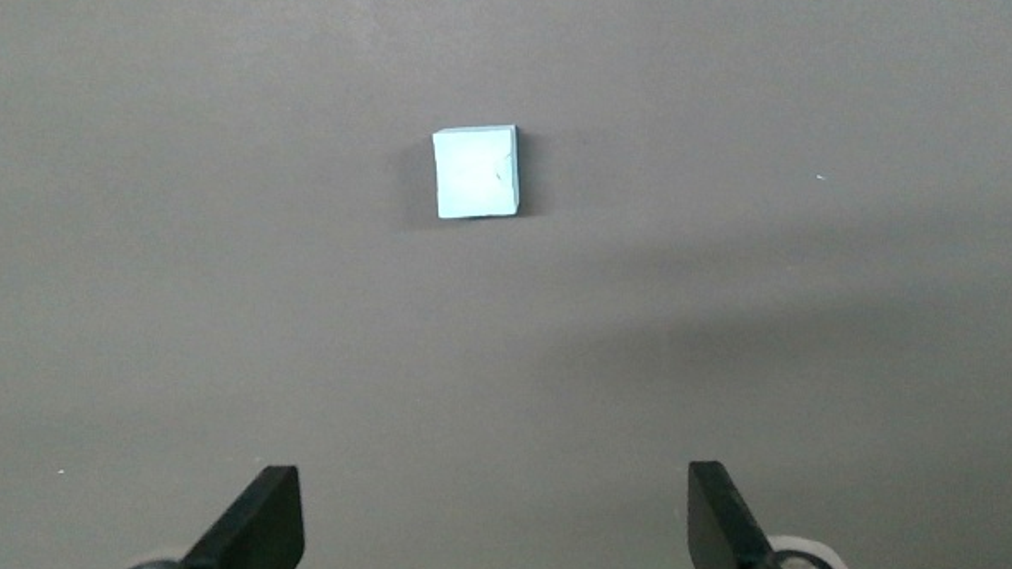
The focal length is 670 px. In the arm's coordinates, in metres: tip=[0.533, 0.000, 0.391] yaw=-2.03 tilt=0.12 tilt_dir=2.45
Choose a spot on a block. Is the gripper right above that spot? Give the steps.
Block: pixel (475, 155)
Spot straight below the gripper: (540, 230)
Gap right in the picture ≈ -0.045 m
Gap up in the picture ≈ 0.067 m
Picture right, in the arm's axes = (cos(yaw), sin(yaw)) = (cos(-2.03), sin(-2.03)) = (-0.443, -0.896)
Picture up, in the arm's axes = (-sin(yaw), cos(yaw)) = (0.896, -0.443)
Move = gap right × picture right + gap up × picture up = -0.045 × (-0.443, -0.896) + 0.067 × (0.896, -0.443) = (0.080, 0.011) m
New position = tip + move = (0.533, 0.000) + (0.080, 0.011) = (0.613, 0.011) m
Distance to move = √(0.080² + 0.011²) = 0.081 m
Lined up (within 0.02 m)? 0.081 ≥ 0.02, so no
